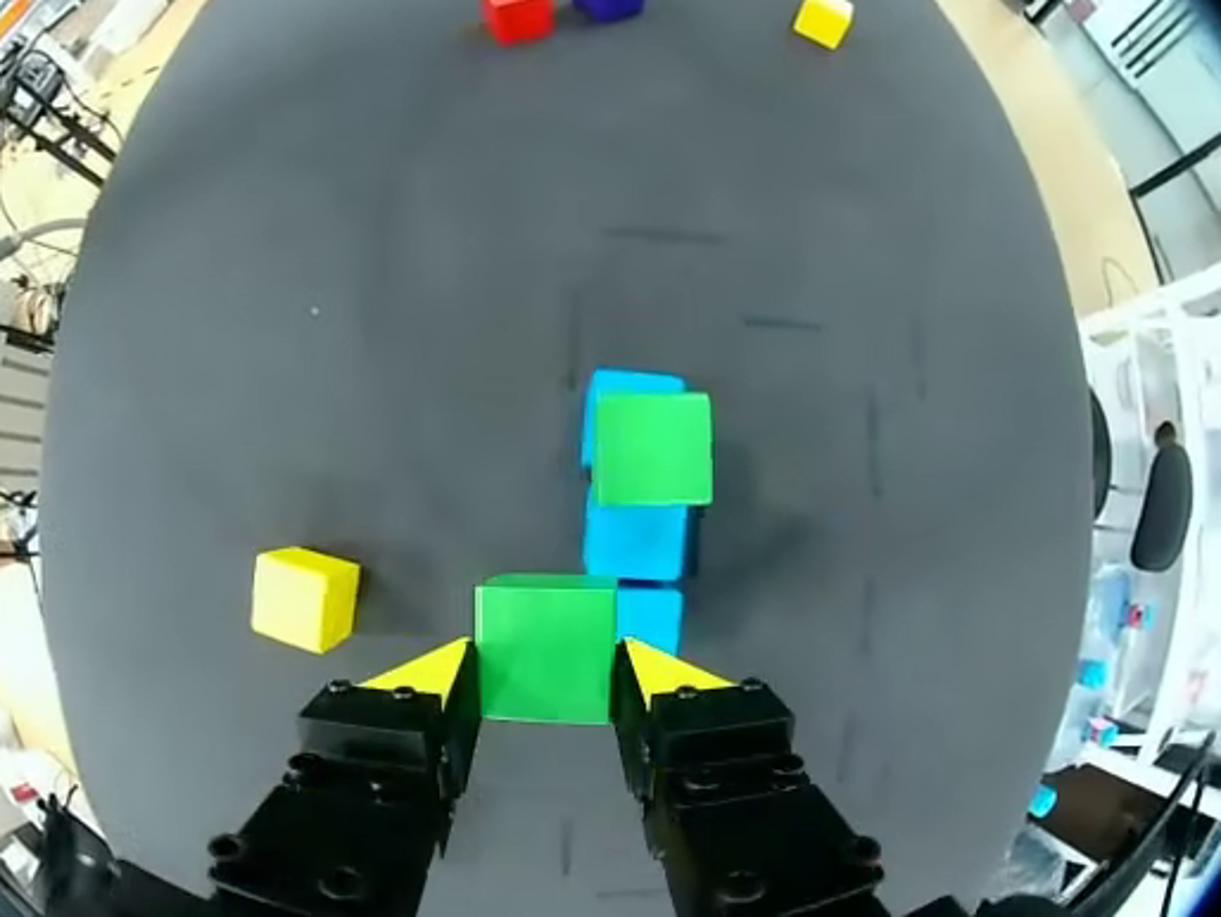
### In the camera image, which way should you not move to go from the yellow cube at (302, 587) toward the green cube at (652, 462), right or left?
Left.

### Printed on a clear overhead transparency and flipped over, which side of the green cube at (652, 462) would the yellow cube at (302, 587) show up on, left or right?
Right.

